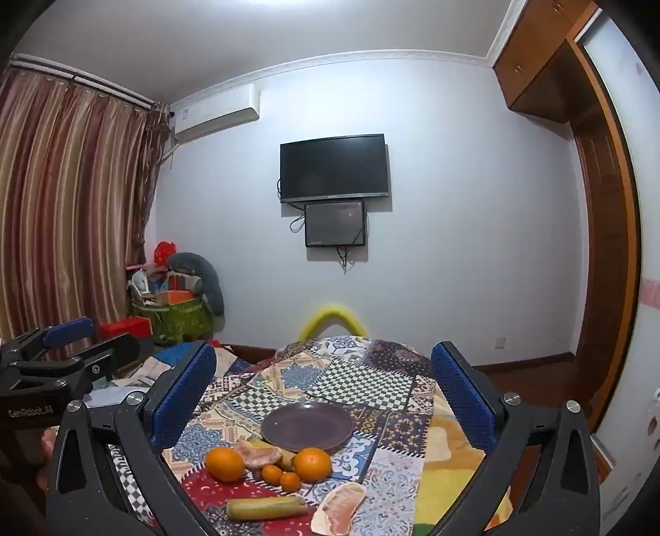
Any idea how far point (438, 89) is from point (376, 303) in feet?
5.4 feet.
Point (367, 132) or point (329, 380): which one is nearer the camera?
Point (329, 380).
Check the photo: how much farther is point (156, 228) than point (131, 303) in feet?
1.3 feet.
